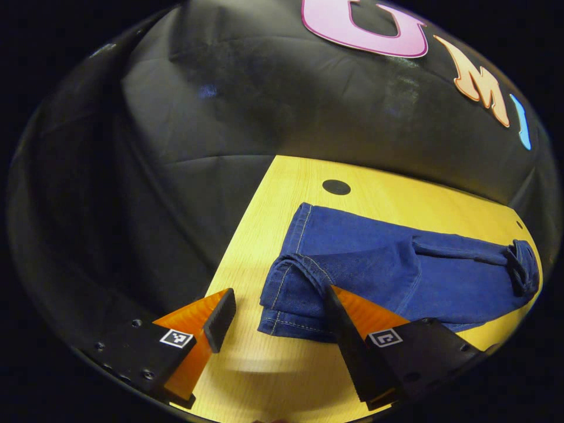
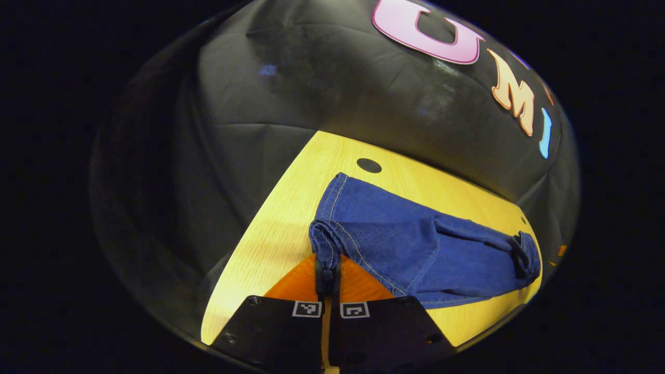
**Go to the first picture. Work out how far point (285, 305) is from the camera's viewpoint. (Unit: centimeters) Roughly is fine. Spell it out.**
fourteen centimetres

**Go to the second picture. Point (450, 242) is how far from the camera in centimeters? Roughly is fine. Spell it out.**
twenty centimetres

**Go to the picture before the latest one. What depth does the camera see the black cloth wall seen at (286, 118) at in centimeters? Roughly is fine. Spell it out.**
thirty-six centimetres

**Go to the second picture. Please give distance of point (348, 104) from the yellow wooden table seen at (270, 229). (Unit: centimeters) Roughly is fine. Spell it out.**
thirty-six centimetres

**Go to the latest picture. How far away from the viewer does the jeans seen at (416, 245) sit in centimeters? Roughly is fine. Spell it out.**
nineteen centimetres

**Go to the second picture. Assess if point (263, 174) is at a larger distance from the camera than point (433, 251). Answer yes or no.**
yes

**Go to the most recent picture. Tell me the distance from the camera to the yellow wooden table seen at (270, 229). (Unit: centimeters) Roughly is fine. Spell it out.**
eighteen centimetres

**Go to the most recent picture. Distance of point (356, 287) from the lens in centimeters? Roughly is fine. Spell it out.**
nine centimetres

